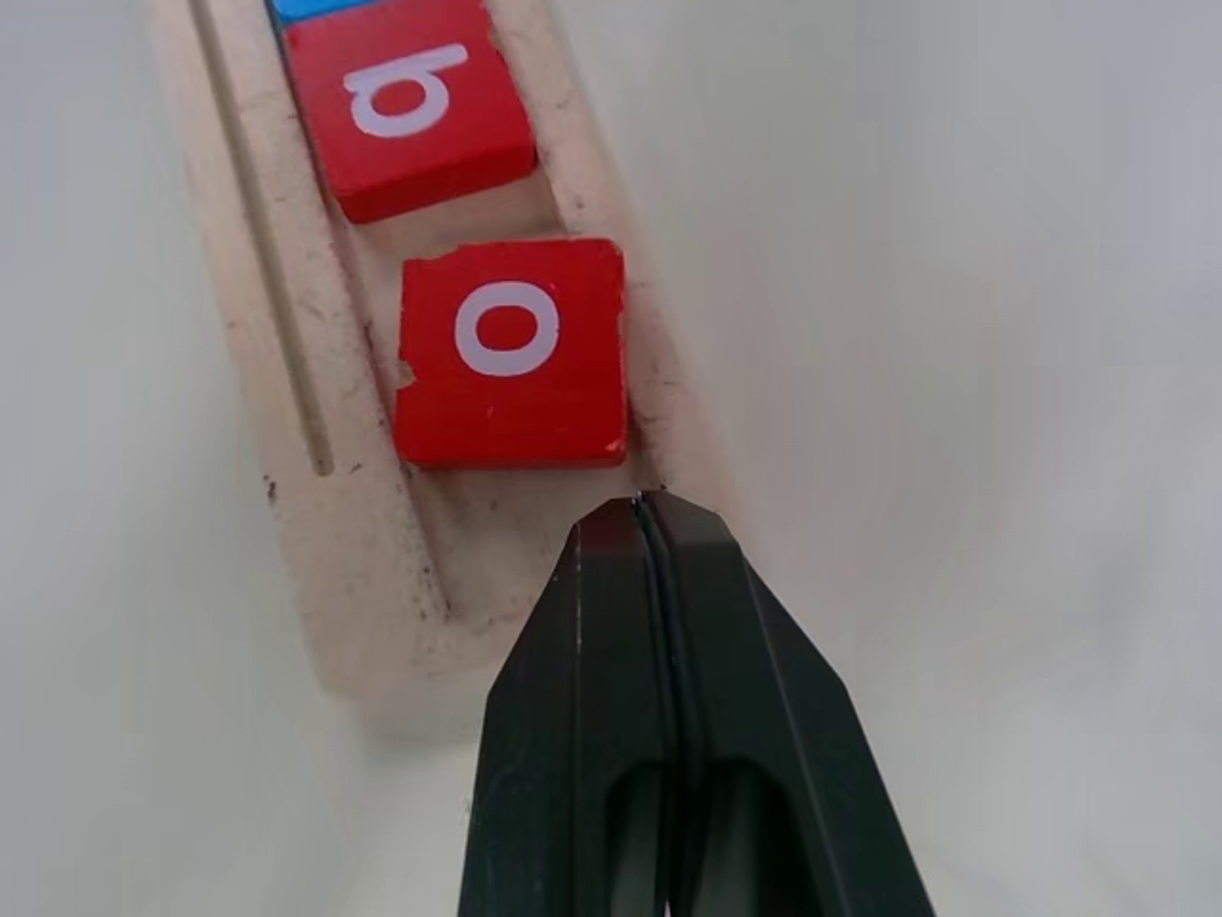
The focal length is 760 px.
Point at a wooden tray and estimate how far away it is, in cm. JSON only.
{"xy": [417, 568], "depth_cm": 9.4}
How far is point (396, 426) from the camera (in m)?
0.10
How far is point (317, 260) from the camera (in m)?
0.10
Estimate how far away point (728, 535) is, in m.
0.08
